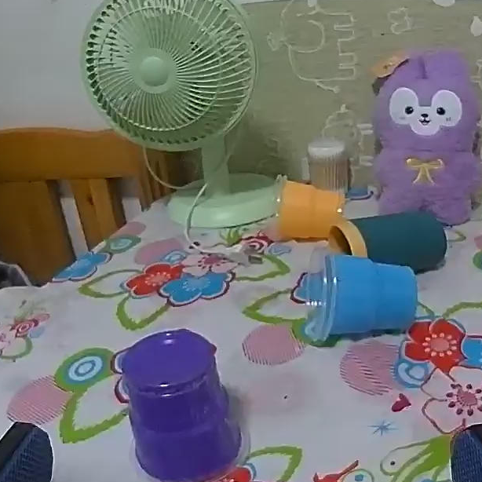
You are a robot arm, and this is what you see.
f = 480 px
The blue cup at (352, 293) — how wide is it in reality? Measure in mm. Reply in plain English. The real-world width of the blue cup at (352, 293) is close to 60mm.
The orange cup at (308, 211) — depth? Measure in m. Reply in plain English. The orange cup at (308, 211) appears at a camera distance of 0.531m.
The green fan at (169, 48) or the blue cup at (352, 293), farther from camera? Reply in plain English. As for the green fan at (169, 48) and the blue cup at (352, 293), the farther away is the green fan.
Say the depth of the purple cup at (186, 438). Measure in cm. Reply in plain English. The z-distance from the camera to the purple cup at (186, 438) is 26.4cm.
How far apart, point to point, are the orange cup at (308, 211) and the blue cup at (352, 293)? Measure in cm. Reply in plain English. Measured in 3D, the distance from the orange cup at (308, 211) to the blue cup at (352, 293) is 19.4cm.
